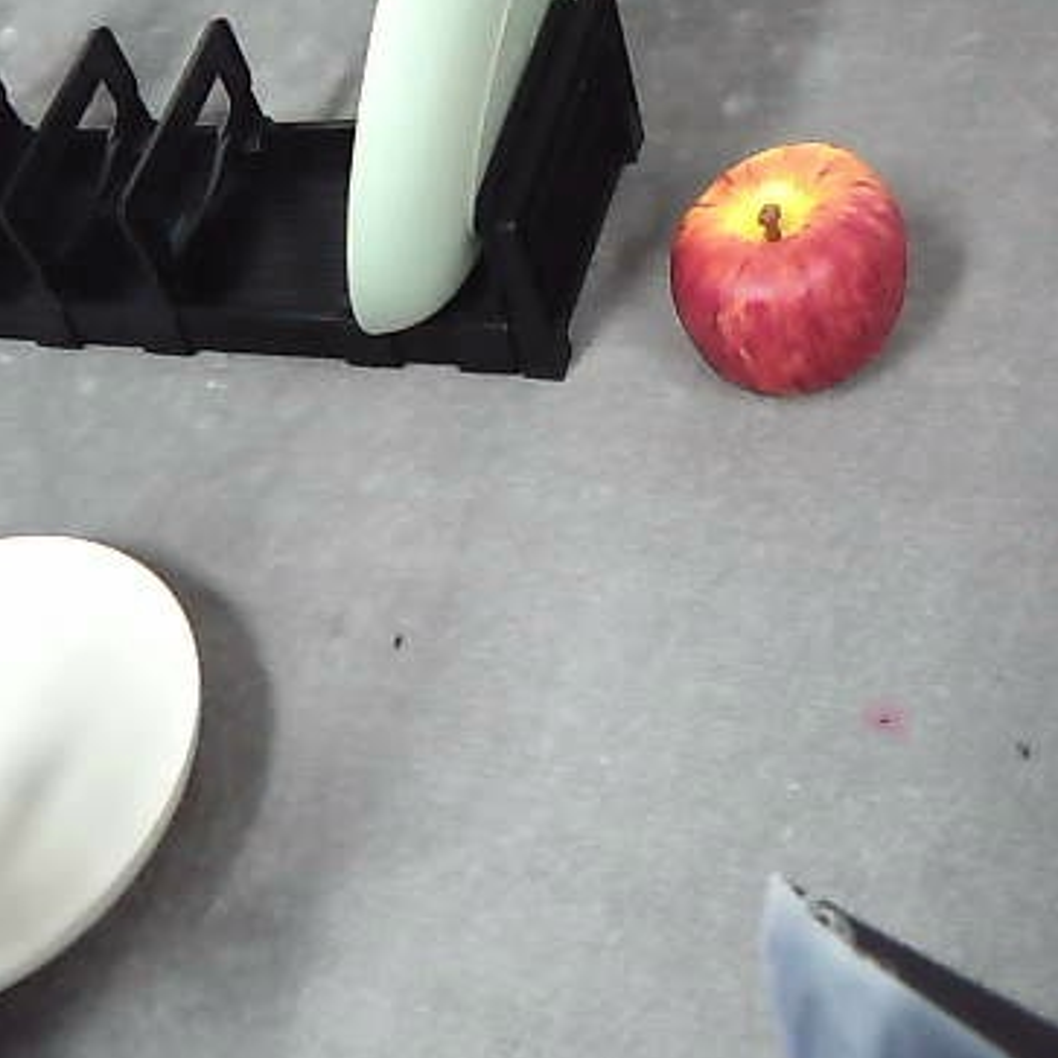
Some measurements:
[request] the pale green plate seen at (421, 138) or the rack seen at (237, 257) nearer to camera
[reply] the pale green plate
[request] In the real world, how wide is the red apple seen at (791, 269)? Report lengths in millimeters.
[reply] about 71mm
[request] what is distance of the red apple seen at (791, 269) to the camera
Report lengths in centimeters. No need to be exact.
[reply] about 40cm
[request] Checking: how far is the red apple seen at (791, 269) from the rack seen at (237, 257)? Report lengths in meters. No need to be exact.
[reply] about 0.25m
